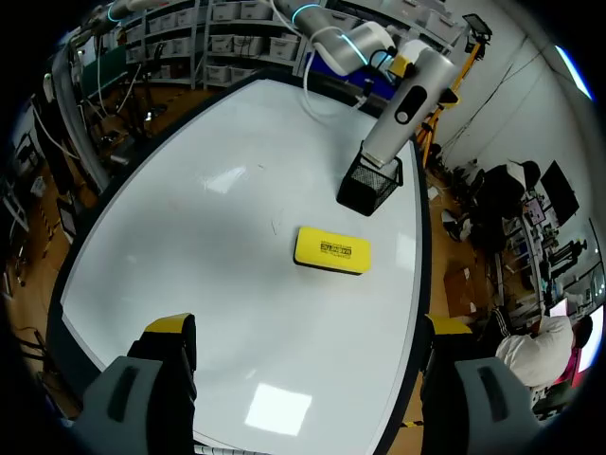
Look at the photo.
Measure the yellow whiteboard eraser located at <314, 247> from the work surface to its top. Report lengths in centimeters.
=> 2.6
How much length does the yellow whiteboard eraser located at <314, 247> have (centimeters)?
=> 10.9
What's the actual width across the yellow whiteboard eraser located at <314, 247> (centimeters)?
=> 5.3
